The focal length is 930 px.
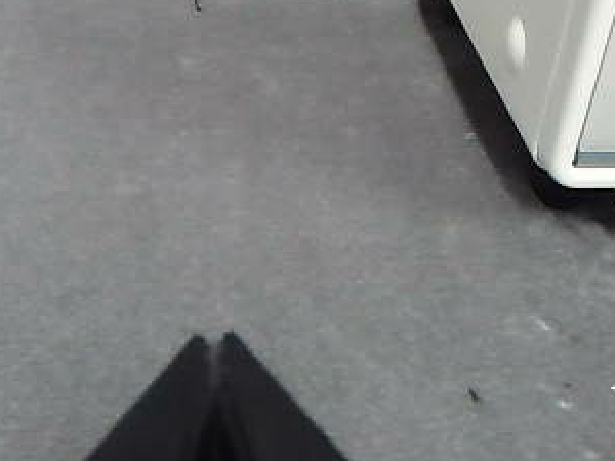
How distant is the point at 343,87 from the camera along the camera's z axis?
410 mm

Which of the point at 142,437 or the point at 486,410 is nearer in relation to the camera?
the point at 142,437

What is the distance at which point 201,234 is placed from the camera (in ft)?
1.07

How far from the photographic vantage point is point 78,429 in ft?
0.85

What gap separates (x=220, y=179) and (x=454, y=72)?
0.13 metres

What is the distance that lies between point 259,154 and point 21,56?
133 mm

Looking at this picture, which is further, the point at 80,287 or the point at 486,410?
the point at 80,287

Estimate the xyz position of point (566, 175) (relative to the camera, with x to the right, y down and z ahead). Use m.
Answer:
(0.084, -0.019, 0.312)

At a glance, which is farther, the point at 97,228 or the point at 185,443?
the point at 97,228

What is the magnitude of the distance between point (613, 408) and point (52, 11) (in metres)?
0.32

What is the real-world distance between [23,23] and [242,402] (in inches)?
15.04

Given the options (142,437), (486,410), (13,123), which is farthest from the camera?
(13,123)

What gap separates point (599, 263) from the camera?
0.33 meters

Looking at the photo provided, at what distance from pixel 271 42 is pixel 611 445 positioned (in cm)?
24.5

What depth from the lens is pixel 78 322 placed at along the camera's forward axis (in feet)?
0.95

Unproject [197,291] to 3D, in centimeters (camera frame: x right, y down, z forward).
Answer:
(-3.6, 2.0, 30.3)

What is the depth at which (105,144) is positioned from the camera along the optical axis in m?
0.36

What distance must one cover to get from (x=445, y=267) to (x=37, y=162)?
158mm

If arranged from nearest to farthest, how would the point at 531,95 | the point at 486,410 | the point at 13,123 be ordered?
the point at 486,410, the point at 531,95, the point at 13,123

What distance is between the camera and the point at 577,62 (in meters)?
0.29

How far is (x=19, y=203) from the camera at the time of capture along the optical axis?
1.088 ft

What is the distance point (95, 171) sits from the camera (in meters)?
0.35

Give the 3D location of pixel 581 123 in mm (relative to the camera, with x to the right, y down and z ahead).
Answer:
(85, -34, 300)
